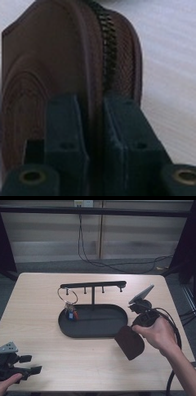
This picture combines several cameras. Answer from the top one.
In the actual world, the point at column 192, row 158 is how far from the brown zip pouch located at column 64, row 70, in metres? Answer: 0.142
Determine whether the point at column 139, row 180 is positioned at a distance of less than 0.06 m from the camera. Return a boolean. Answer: False
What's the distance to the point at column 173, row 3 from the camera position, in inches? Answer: 9.1
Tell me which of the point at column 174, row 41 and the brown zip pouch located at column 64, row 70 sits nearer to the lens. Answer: brown zip pouch located at column 64, row 70
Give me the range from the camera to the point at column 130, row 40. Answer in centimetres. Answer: 14.5
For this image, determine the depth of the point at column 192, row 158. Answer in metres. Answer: 0.242
